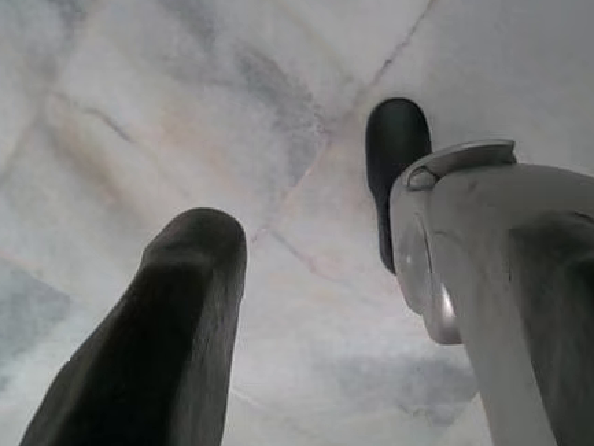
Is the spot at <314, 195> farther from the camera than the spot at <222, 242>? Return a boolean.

true

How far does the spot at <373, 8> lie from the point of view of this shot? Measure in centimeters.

About 53.5 centimetres from the camera.

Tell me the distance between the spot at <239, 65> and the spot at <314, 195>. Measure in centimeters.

About 15.2 centimetres, straight-line.

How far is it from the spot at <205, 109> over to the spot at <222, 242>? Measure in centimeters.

The distance is about 50.2 centimetres.

